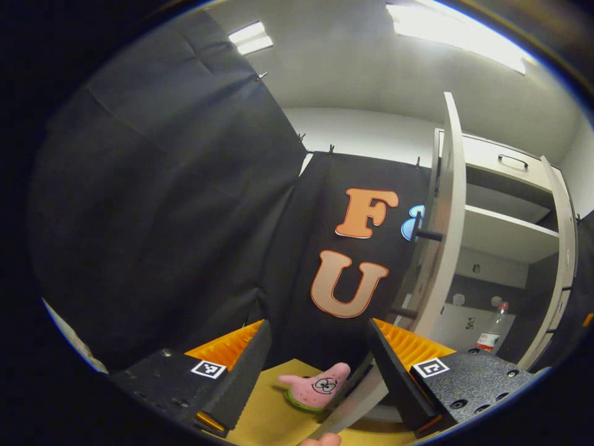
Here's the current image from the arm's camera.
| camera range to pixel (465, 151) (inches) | 15.1 |
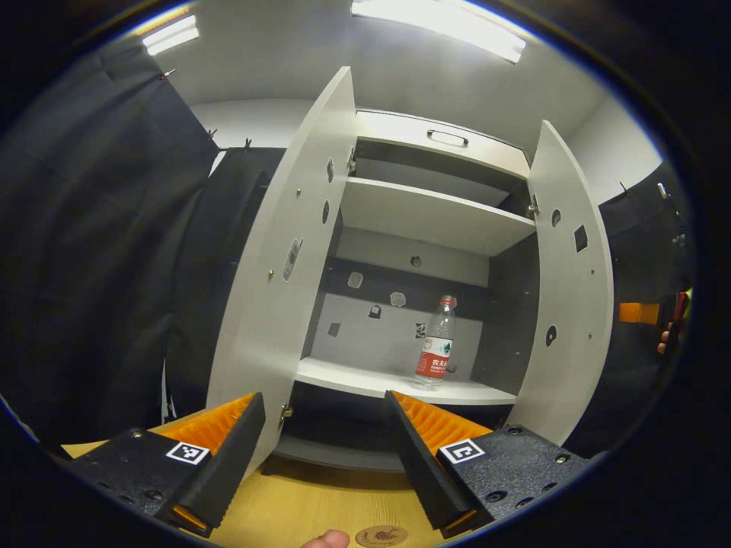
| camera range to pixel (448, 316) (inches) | 19.1 |
